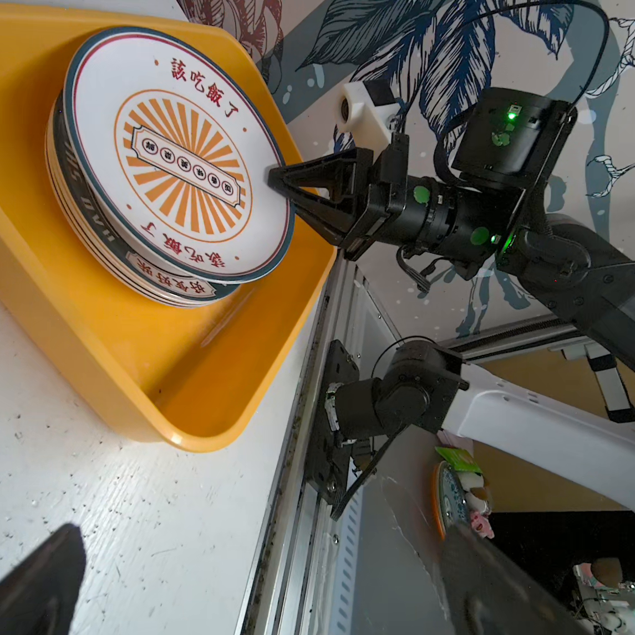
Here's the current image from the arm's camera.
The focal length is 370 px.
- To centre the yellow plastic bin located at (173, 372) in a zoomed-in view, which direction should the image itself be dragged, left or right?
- Right.
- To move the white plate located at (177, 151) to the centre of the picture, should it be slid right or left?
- Right.
